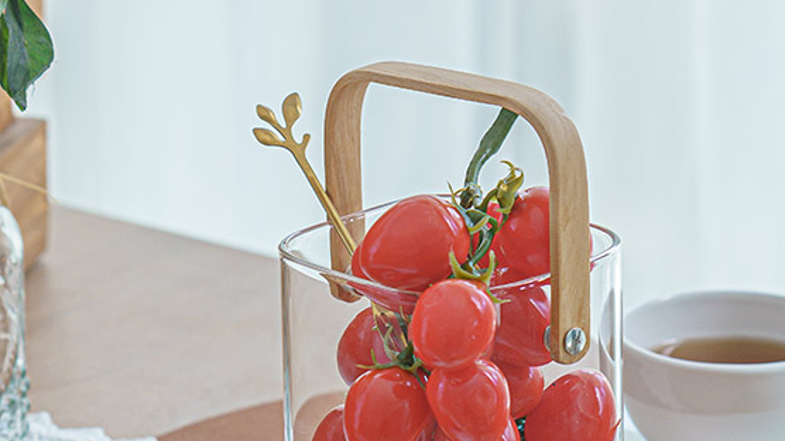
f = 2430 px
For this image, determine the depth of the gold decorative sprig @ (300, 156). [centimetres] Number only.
76.6
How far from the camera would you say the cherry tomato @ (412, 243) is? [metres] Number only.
0.746
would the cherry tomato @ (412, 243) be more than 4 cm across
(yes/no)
No
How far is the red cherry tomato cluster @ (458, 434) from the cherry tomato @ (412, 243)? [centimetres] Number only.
6.2
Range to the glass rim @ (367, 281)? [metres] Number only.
0.758
